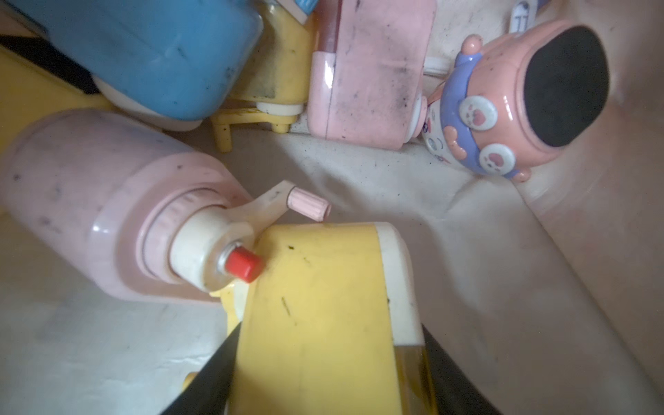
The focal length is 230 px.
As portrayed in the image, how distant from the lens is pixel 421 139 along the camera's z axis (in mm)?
182

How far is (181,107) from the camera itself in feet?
0.354

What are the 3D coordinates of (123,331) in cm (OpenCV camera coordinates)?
(-11.1, 6.5, 12.7)

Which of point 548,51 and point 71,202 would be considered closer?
point 71,202

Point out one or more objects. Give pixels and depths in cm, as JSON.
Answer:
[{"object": "pink cartoon sharpener", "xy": [503, 108], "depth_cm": 11.0}, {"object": "blue sharpener", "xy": [150, 53], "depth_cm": 9.5}, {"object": "pale pink sharpener", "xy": [108, 201], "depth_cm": 6.7}, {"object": "yellow sharpener", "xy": [315, 279], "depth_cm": 8.1}, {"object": "pink boxy sharpener", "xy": [366, 71], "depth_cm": 13.6}]

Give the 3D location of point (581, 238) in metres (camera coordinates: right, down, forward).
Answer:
(0.126, 0.016, 0.115)

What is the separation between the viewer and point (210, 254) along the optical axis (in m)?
0.070

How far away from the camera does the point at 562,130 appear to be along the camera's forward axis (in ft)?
0.365

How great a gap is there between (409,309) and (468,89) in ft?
0.362

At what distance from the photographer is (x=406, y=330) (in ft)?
0.235

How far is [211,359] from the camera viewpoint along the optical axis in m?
0.073

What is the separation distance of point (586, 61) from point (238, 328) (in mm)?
188

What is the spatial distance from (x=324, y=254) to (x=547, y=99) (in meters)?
0.123

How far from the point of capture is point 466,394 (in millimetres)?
61

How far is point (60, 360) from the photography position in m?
0.116

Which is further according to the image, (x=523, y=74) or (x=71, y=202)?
(x=523, y=74)

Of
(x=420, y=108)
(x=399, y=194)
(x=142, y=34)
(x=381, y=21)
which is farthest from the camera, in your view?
(x=399, y=194)
